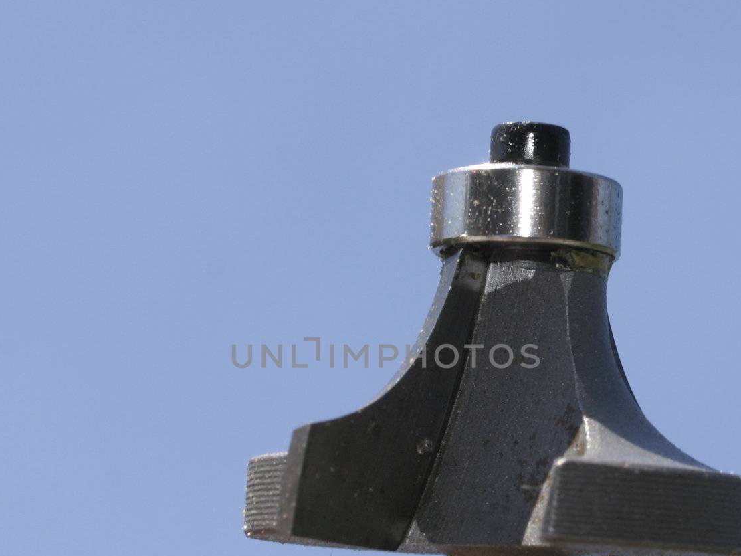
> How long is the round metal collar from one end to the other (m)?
0.013 m.
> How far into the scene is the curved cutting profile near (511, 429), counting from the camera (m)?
Somewhere near 0.159 m.
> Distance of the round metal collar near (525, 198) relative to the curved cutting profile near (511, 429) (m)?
Looks like 0.016 m.
